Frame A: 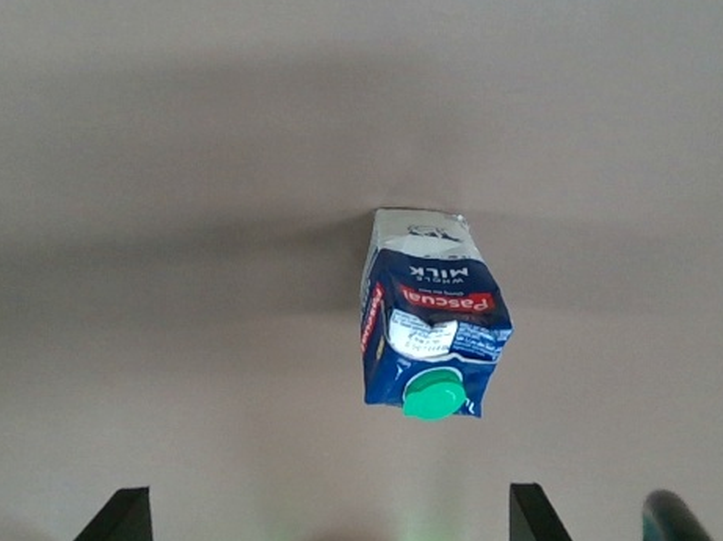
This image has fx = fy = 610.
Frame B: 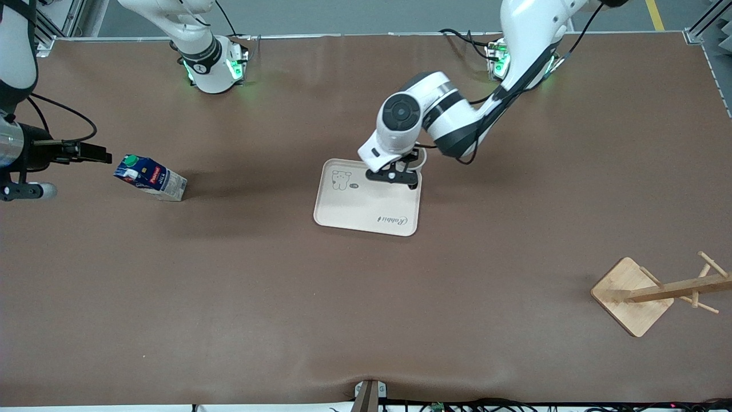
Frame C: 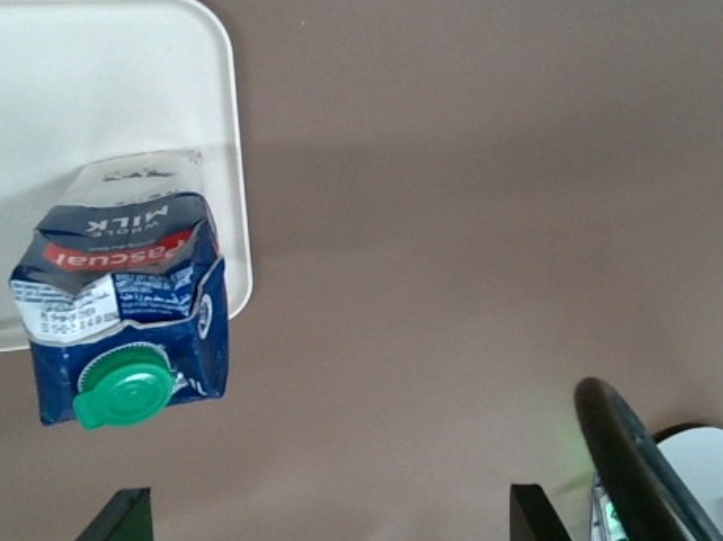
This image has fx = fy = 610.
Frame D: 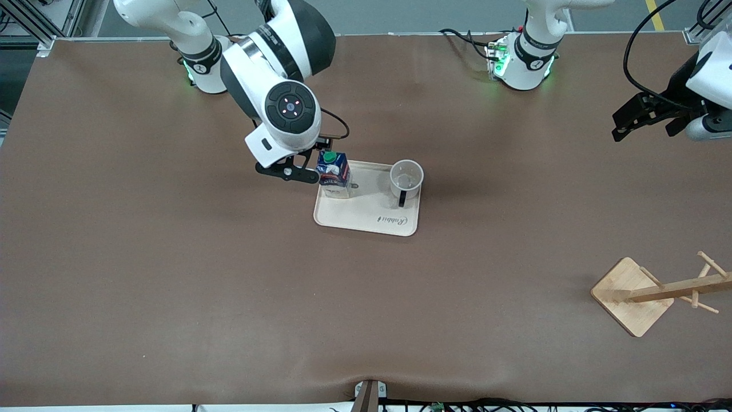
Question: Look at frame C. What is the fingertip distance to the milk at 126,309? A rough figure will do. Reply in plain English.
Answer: roughly 0.10 m

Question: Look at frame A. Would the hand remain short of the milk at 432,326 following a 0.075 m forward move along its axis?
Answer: Yes.

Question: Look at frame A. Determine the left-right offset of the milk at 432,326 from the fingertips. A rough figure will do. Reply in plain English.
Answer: About 0.04 m to the right, I think.

